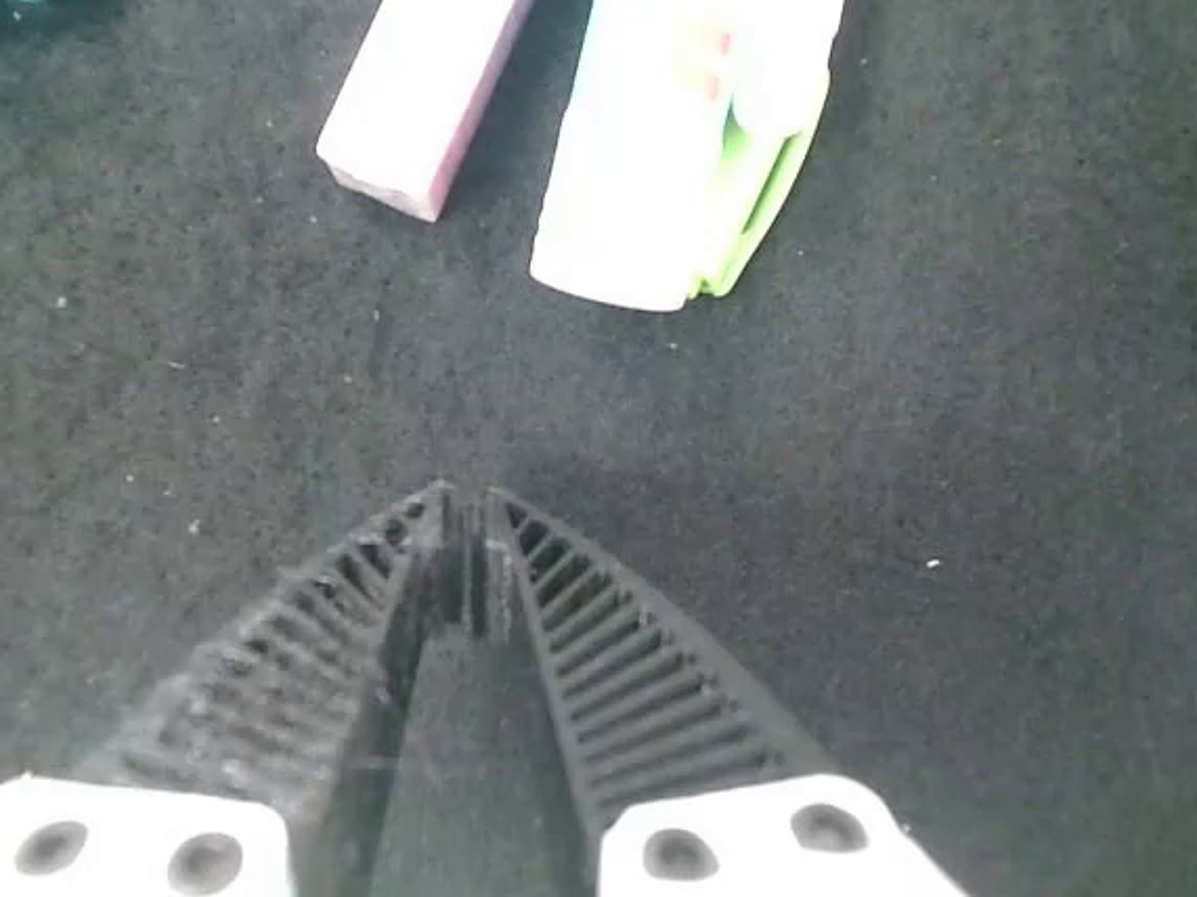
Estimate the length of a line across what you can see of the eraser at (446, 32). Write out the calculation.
Physical size ≈ 2.0 cm
Edge pixels: (381, 4), (506, 59)
Apparent size = sqrt((506 - 381)^2 + (59 - 4)^2) = 137 px
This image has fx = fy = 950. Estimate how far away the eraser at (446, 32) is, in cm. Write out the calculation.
Distance from the camera = focal length * physical size / apparent size = 950 * 2.0 / 137 = 13.9 cm
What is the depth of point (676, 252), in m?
0.127
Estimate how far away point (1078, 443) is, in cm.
14.3
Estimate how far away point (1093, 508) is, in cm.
14.2
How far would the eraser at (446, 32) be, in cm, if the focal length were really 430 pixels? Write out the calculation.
Distance from the camera = focal length * physical size / apparent size = 430 * 2.0 / 137 = 6.3 cm
